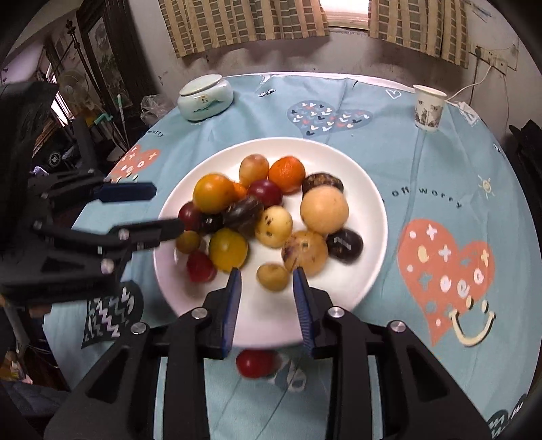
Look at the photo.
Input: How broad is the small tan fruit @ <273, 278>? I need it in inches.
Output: 1.2 in
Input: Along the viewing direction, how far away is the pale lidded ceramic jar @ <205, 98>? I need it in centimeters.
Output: 37.9 cm
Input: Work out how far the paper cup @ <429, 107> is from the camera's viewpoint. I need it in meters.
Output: 0.251 m
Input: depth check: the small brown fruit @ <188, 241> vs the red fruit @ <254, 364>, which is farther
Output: the small brown fruit
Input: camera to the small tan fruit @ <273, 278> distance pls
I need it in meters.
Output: 0.173 m
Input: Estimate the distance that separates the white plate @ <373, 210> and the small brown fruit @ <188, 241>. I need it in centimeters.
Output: 19.3 cm
